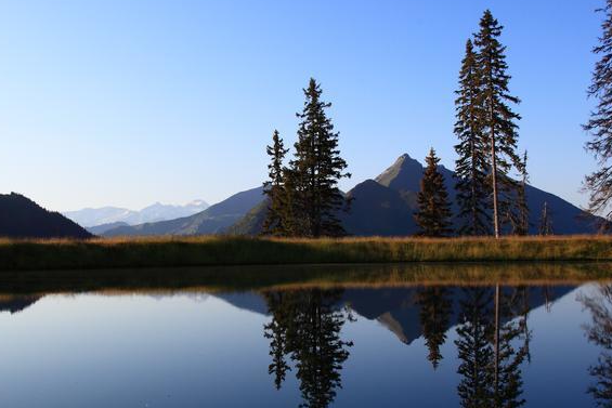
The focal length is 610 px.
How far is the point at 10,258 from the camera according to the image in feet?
107

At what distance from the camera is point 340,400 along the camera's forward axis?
317 inches

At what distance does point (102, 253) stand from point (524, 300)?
81.1ft

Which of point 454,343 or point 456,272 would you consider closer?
point 454,343

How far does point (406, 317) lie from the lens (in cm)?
1463

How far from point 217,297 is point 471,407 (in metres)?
13.6

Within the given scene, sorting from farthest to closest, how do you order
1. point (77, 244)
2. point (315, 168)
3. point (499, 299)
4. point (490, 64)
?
1. point (315, 168)
2. point (490, 64)
3. point (77, 244)
4. point (499, 299)

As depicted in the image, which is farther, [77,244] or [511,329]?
[77,244]

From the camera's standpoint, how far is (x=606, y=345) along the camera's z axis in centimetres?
1091

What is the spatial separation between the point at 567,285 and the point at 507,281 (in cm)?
223

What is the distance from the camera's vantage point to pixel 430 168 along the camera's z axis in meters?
61.8

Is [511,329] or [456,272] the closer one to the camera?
[511,329]

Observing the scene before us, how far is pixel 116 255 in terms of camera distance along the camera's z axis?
34719mm

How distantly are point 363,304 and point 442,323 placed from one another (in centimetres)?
396

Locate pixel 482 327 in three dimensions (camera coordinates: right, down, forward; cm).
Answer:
(369, 259, 1273)

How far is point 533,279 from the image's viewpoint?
24.0 metres

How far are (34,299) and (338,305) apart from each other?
10.4 m

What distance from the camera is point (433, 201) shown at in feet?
193

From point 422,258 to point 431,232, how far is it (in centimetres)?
2321

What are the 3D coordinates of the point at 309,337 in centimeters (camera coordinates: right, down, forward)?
(7, 270, 1231)

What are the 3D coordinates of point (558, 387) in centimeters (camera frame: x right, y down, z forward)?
(345, 252, 831)

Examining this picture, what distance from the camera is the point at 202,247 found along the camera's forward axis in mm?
36432

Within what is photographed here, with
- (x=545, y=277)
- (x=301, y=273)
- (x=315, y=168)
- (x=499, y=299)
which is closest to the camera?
(x=499, y=299)
